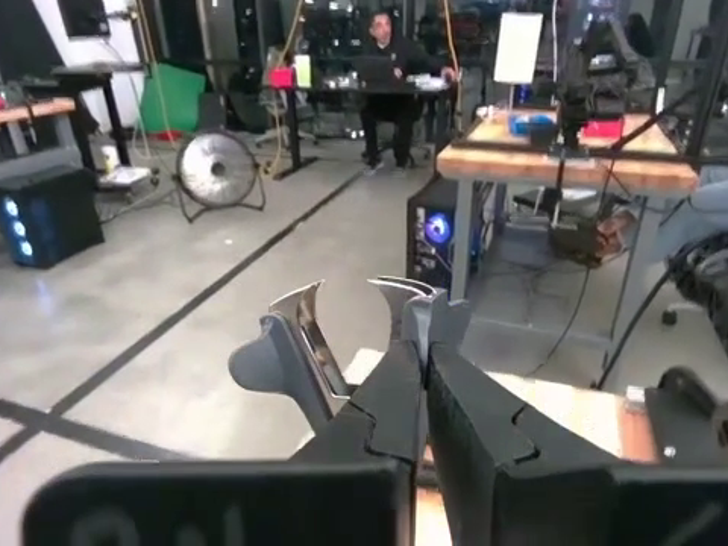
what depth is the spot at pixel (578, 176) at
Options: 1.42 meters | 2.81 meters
1.42 meters
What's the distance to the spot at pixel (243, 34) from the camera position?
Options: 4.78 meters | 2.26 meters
4.78 meters
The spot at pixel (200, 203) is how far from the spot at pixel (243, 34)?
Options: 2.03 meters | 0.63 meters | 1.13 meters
2.03 meters
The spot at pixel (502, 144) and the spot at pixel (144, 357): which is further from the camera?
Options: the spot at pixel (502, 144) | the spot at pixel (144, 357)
the spot at pixel (144, 357)
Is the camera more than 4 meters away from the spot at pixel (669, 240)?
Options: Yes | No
No
